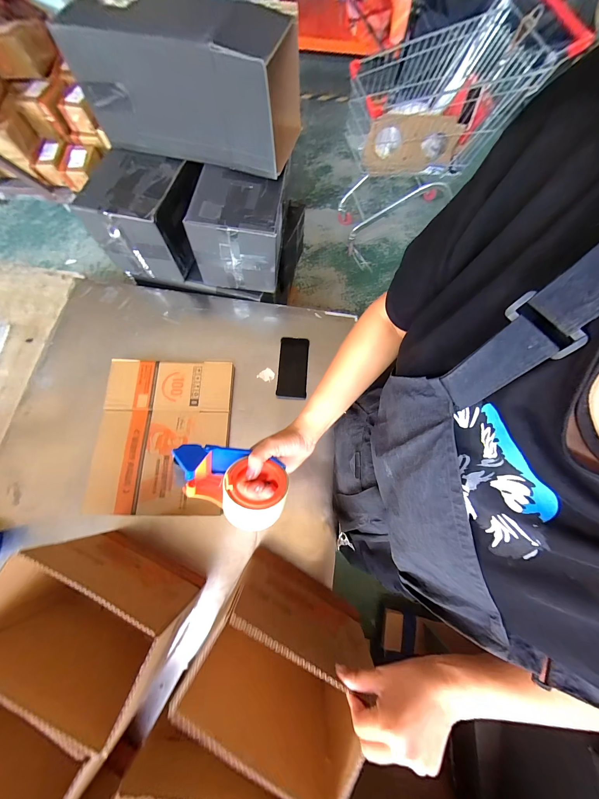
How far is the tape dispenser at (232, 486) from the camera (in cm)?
37.7
